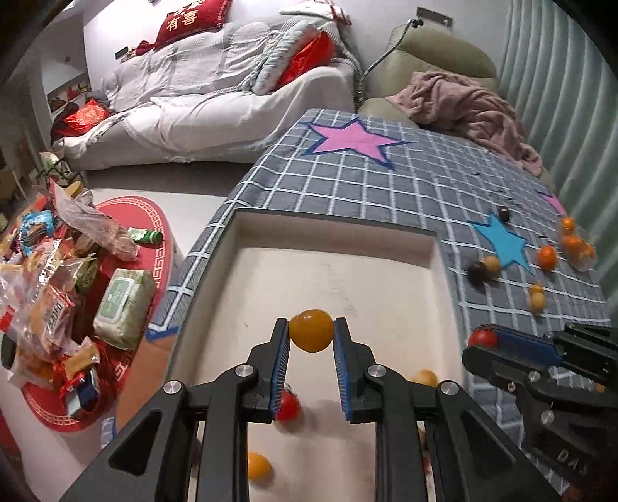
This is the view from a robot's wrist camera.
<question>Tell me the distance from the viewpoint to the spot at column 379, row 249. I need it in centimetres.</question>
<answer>23.5 cm</answer>
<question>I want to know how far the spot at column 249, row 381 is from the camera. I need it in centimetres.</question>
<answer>7.5 cm</answer>
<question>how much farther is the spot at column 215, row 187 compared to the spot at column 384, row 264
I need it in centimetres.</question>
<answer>93.7 cm</answer>
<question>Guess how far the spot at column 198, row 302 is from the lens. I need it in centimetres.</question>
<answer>17.0 cm</answer>
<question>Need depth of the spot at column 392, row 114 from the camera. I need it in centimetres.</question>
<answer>70.6 cm</answer>
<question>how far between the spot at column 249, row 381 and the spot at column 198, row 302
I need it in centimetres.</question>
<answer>11.7 cm</answer>
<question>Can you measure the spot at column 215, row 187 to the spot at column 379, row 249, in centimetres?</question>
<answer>117.2 cm</answer>
